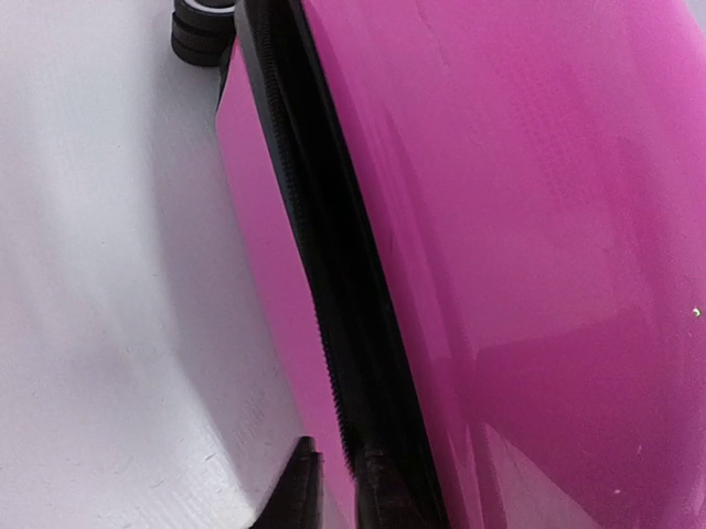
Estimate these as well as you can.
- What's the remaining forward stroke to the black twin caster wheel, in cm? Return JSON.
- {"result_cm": 17}
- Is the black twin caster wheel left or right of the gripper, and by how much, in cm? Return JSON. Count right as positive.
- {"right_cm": -8}
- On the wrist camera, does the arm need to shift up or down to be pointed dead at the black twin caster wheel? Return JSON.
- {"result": "up"}
